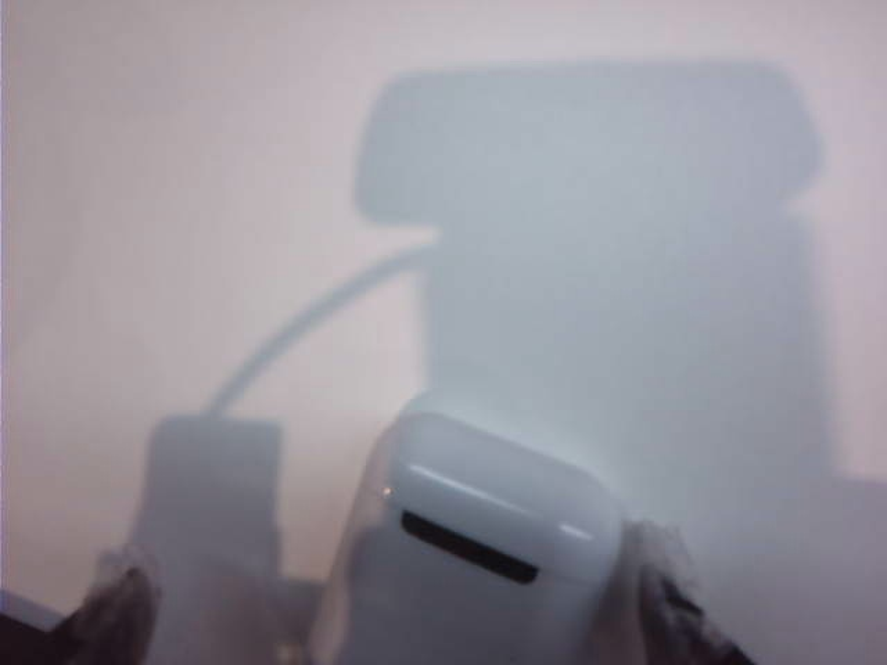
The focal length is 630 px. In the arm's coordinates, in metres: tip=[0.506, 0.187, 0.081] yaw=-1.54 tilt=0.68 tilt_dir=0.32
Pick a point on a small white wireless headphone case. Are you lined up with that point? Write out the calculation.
Small white wireless headphone case: at (478, 556)
Where the gripper would land if lowered straight down: (408, 561)
Error right in the image ≈ 0.011 m
Error up in the image ≈ 0.002 m
Image right, in the arm's axes = (cos(yaw), sin(yaw)) = (cos(-1.54), sin(-1.54)) = (0.031, -1.000)
Image up, in the arm's axes = (-sin(yaw), cos(yaw)) = (1.000, 0.031)
Move = error right · image right + error up · image up = 0.011 · (0.031, -1.000) + 0.002 · (1.000, 0.031) = (0.002, -0.011) m
New position = tip + move = (0.506, 0.187) + (0.002, -0.011) = (0.508, 0.176) m
Length of the move = √(0.002² + (-0.011)²) = 0.011 m
Lined up (within 0.02 m)? 0.011 < 0.02, so yes
